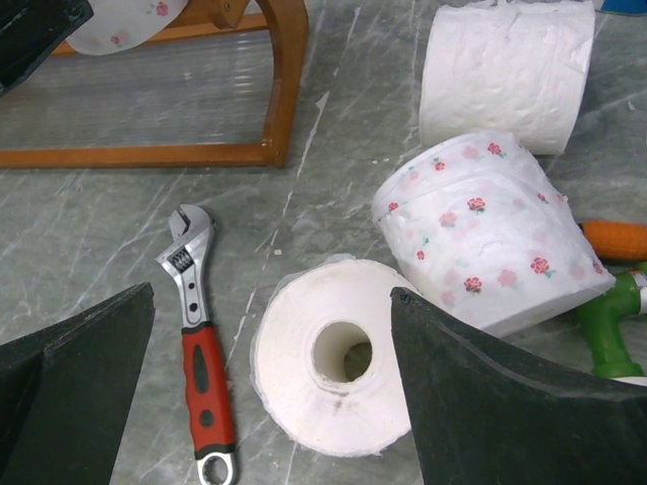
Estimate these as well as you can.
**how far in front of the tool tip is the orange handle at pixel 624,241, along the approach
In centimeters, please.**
Approximately 11.1 centimeters

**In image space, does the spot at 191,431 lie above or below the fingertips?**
Below

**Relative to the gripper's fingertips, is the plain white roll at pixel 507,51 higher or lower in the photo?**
Higher

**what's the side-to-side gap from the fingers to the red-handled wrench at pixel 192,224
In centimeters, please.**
Left: 8.4 centimeters

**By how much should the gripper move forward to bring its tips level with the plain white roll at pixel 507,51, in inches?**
Approximately 8.1 inches

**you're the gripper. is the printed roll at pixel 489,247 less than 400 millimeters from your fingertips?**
Yes

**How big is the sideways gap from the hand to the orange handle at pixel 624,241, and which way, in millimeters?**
Right: 239 millimeters

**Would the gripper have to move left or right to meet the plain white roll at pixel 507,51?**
Right

